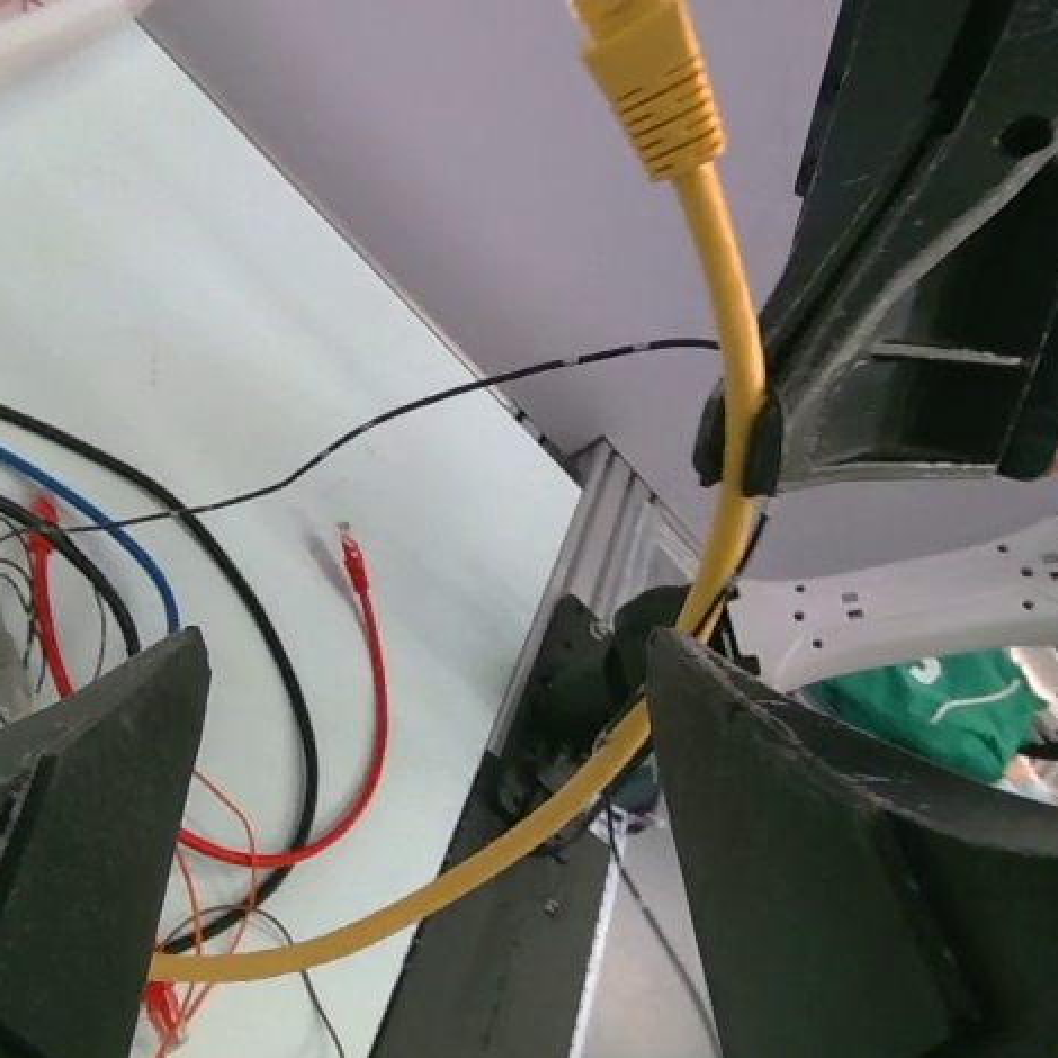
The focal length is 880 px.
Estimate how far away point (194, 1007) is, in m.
0.373
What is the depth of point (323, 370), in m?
0.615
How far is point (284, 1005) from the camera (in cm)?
40.3
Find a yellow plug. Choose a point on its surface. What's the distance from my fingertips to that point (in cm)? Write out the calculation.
Where the fingertips would meet: at (422, 651), depth ≈ 14.9 cm
Yellow plug: at (642, 55), depth ≈ 10.9 cm
Ahead = object depth - fingertip depth = 10.9 - 14.9 = -4.0 cm
Right of the fingertips ≈ 2.8 cm
Down from the fingertips ≈ -7.9 cm
Straight-line distance = √(ahead² + right² + down²) = √((-4.0)² + 2.8² + (-7.9)²) = 9.3 cm
